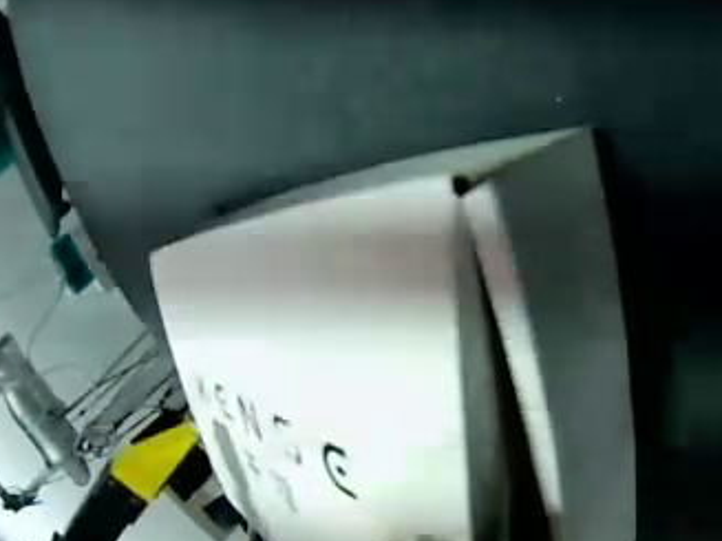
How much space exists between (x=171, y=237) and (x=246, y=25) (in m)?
0.210

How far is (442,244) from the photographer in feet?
0.216

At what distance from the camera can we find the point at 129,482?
154 millimetres

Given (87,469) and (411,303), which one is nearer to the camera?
(411,303)

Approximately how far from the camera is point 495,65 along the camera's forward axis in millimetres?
89

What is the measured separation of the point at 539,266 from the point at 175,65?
189mm

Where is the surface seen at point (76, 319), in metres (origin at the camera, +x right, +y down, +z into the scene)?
(-1.828, 0.192, 2.548)

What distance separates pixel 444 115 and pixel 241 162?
0.347ft

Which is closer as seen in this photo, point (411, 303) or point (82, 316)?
point (411, 303)

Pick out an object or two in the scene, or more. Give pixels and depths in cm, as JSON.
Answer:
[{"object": "lid", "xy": [343, 365], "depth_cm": 9.5}]

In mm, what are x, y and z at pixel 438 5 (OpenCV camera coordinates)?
(14, -60, 90)

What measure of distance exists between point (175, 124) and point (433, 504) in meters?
0.212

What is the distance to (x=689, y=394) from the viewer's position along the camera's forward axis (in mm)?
88

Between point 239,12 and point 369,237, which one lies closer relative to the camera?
point 369,237

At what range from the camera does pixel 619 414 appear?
89 millimetres

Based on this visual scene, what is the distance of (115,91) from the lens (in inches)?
10.12

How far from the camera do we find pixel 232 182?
201 mm

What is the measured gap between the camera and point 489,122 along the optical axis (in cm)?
9.8
